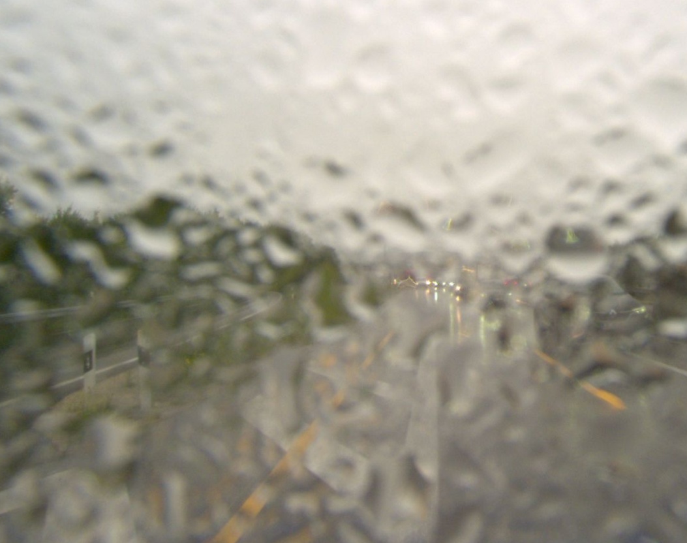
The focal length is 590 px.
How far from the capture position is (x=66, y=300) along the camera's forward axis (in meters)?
32.3

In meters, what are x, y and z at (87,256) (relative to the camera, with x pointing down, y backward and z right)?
(-0.74, -36.09, -13.76)

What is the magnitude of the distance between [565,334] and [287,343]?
6613 millimetres

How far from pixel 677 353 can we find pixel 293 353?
8.54m

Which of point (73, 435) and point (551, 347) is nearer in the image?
point (73, 435)

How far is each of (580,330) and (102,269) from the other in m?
32.4

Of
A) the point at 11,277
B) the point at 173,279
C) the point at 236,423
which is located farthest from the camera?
the point at 173,279

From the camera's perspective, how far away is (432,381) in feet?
30.7

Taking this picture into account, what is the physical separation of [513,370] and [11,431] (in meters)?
7.31

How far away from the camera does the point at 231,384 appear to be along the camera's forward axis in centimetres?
1041

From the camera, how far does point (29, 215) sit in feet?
116

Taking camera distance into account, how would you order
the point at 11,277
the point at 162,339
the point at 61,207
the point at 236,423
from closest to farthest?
the point at 236,423
the point at 162,339
the point at 11,277
the point at 61,207

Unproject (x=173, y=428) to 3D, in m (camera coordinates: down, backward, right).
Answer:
(1.85, -7.32, -1.89)

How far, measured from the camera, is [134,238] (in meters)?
49.8

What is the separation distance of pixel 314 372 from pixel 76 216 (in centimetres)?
2736

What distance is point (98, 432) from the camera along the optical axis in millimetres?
6689

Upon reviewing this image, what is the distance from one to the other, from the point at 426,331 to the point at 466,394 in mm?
9740

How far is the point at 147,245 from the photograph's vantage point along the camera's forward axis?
49810mm

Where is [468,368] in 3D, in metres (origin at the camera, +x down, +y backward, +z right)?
(1.79, -10.69, 2.41)

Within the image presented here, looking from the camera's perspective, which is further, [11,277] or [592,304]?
[11,277]

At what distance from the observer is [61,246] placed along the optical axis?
33862mm

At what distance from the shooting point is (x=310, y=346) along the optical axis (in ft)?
49.9

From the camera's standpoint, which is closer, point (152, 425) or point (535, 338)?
point (152, 425)
